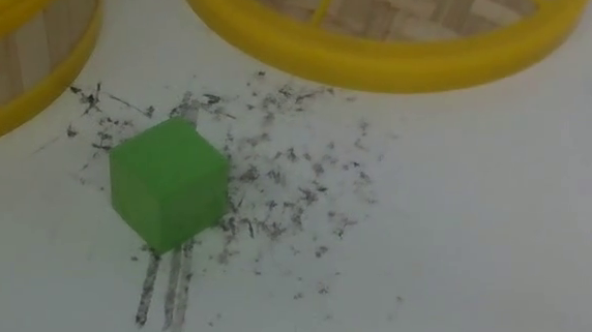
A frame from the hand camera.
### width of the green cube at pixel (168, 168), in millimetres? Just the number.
49

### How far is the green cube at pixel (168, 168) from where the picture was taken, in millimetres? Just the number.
361

